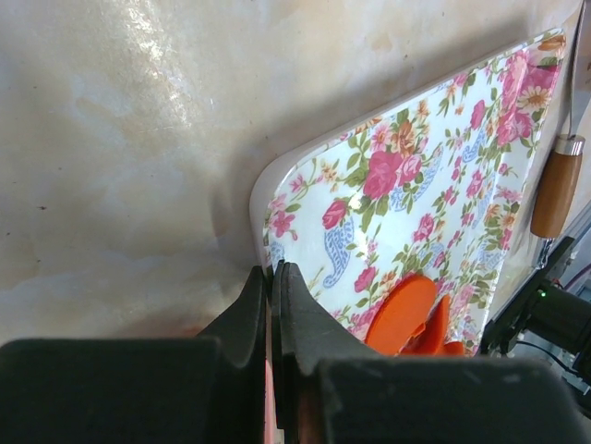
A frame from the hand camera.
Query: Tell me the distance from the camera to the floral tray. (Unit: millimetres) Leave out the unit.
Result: 192
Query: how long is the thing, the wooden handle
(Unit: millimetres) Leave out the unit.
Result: 76
